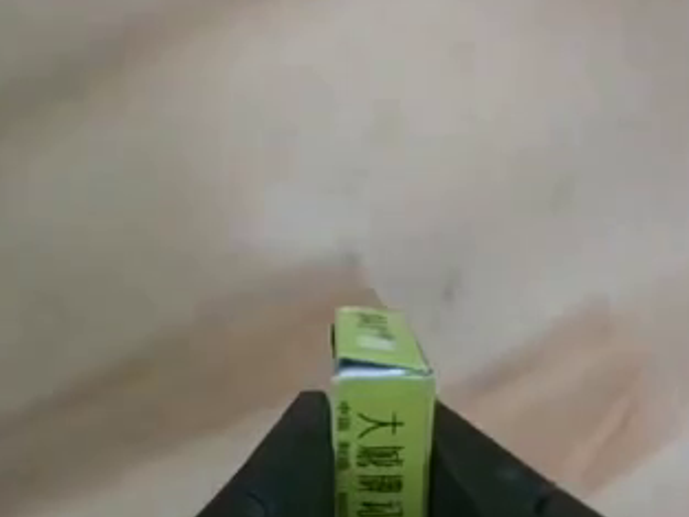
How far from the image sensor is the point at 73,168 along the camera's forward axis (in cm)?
14.3

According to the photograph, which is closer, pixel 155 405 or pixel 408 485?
pixel 408 485

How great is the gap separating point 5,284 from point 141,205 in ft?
0.104

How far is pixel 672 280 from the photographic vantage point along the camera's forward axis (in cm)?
18.4

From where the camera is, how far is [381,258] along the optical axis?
0.532 feet

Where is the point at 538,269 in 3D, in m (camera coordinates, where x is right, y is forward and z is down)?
(0.046, 0.173, 0.003)

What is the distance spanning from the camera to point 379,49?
0.523 ft

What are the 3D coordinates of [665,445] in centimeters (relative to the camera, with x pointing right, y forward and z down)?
(8.3, 18.7, 4.9)

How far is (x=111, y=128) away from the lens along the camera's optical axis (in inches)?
5.68

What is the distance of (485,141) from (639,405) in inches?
3.11

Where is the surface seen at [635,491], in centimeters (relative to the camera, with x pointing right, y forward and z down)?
(7.5, 18.5, 6.1)

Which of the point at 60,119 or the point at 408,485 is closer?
the point at 408,485

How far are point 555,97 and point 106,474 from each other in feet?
0.435

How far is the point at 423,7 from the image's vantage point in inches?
6.36

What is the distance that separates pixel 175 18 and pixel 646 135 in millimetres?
114

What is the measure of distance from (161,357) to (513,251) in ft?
0.278

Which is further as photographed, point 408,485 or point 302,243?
point 302,243

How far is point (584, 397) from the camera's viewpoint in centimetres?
17.9

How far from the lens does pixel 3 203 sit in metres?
0.139

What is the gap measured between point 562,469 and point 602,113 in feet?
0.288

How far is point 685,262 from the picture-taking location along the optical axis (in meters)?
0.185
